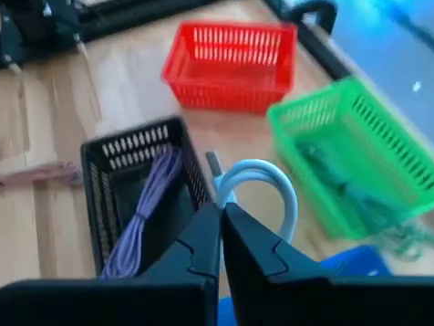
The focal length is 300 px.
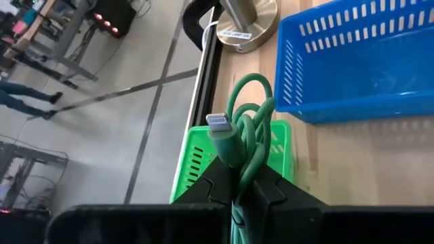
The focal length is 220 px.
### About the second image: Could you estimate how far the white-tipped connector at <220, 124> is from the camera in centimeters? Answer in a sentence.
From the lens, the white-tipped connector at <220, 124> is about 7.4 centimetres away.

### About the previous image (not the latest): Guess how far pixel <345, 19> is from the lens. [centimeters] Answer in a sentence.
From the look of it, pixel <345, 19> is 174.1 centimetres from the camera.

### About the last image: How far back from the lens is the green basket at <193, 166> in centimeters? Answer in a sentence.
The range from the camera to the green basket at <193, 166> is 24.0 centimetres.

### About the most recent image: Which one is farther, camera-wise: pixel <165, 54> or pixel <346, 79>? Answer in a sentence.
Between pixel <346, 79> and pixel <165, 54>, the one that lies farther from the camera is pixel <165, 54>.

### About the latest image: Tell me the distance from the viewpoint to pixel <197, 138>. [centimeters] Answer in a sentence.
In camera coordinates, pixel <197, 138> has a depth of 24.3 centimetres.

